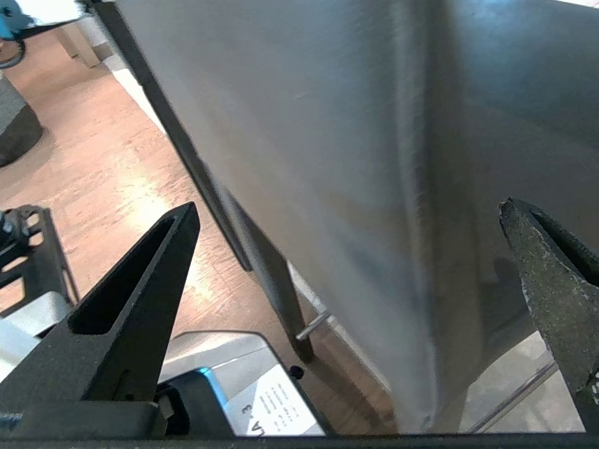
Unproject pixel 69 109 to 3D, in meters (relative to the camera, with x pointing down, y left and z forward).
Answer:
(-0.551, 1.099, 1.960)

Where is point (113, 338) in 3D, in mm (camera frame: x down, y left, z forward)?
(21, 34, 74)

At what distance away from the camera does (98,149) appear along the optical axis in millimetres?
1619

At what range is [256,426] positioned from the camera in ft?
1.756

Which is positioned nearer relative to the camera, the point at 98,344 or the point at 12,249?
the point at 98,344

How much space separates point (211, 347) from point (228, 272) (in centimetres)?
39.5

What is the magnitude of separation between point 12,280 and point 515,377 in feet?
2.599

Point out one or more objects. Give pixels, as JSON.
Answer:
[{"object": "backrest", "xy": [324, 155]}]

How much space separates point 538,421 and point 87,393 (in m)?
0.773

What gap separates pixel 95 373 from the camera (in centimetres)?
6.7

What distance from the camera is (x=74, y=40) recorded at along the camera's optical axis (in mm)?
2189

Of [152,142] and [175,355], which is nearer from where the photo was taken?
[175,355]

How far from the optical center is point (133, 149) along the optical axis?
1.537 meters

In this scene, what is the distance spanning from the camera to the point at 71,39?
218.8cm

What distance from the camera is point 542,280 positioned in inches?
3.71

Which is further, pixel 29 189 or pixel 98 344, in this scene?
pixel 29 189

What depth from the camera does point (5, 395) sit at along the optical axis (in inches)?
2.53

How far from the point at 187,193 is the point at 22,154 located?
993 millimetres
